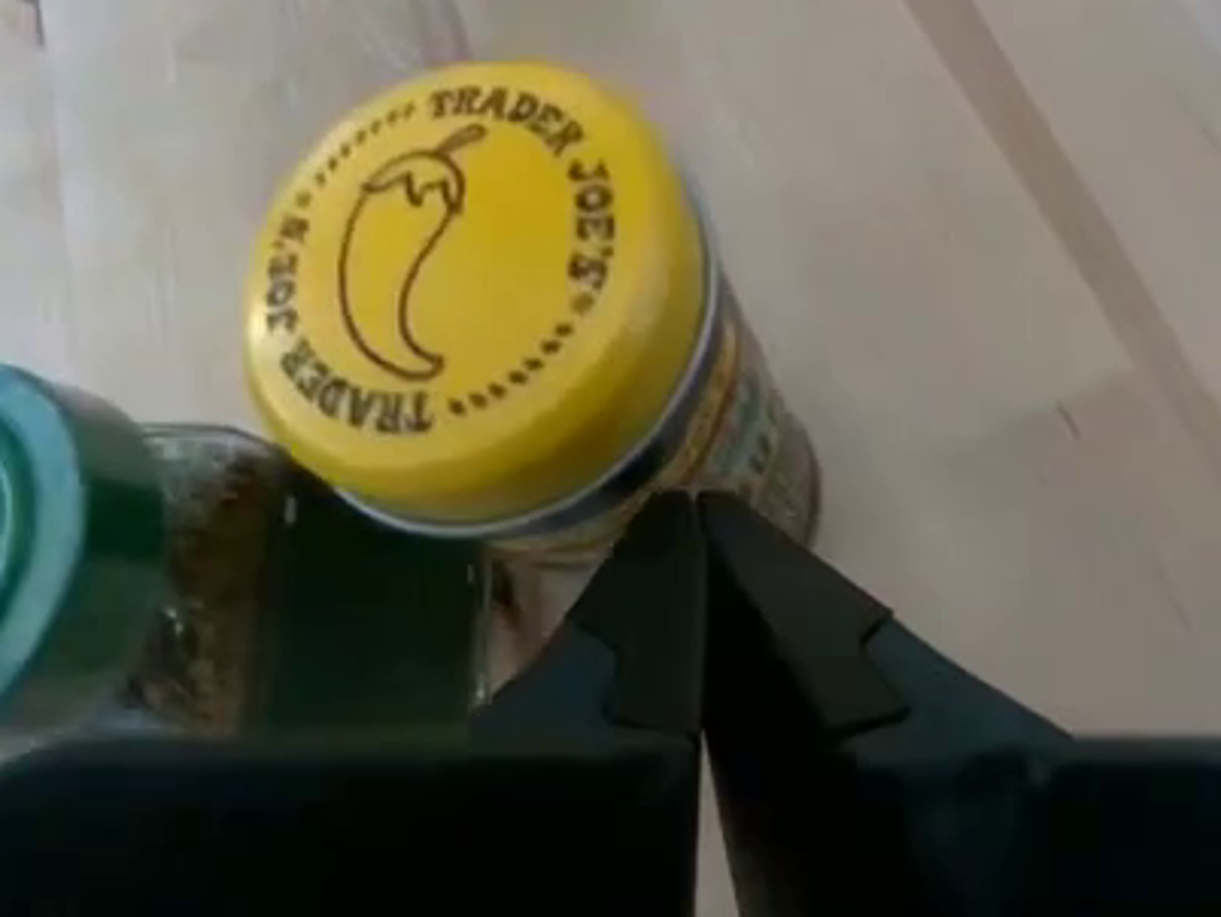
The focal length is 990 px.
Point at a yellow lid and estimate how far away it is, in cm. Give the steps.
Position in the image: (475, 299)
Opposite edges: (247, 294), (703, 294)
Apparent size = 703 - 247 = 456 px
Actual size ≈ 4.9 cm
Distance from the camera = focal length * actual size / apparent size = 990 * 4.9 / 456 = 10.6 cm
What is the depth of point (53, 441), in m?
0.11
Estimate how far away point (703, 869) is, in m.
0.17
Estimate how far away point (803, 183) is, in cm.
21.0
